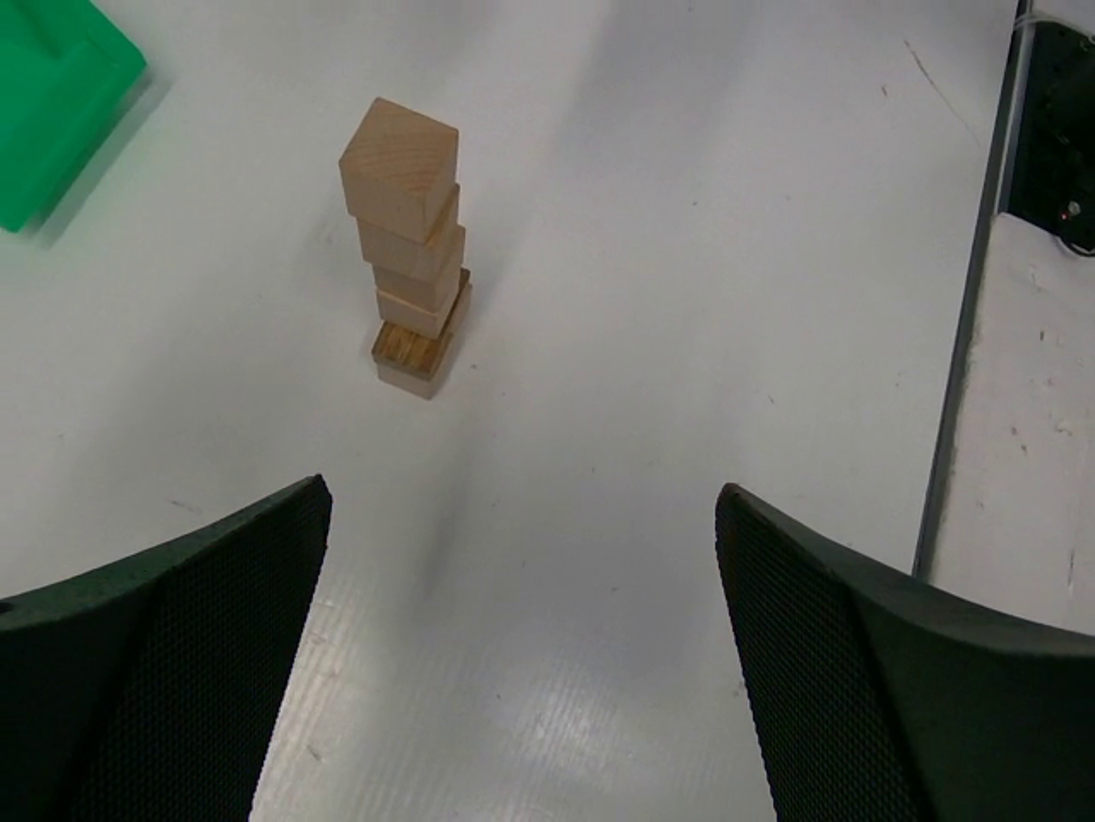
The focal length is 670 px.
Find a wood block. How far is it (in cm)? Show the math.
Pixel: (397, 166)
Edge pixels: (374, 225), (421, 115)
Apparent size = √((421 - 374)² + (225 - 115)²) = 120 px
Physical size ≈ 4.0 cm
Distance from the camera = focal length × physical size / apparent size = 670 × 4.0 / 120 = 22.3 cm
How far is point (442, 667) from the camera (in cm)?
32.7
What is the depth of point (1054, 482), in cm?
41.5
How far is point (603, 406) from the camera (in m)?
0.380
